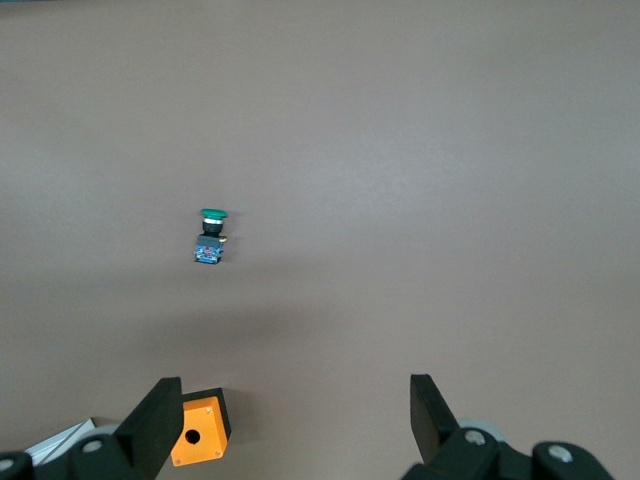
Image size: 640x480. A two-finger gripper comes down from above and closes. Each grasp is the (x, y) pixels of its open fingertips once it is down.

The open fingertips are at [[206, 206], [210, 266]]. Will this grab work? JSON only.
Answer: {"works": true}

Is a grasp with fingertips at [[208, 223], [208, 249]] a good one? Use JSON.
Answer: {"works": false, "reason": "too_narrow"}

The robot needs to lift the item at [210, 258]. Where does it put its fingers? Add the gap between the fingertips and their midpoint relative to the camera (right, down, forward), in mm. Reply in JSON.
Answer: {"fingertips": [[196, 233], [234, 239]], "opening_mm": 59, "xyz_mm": [-161, -8, 584]}

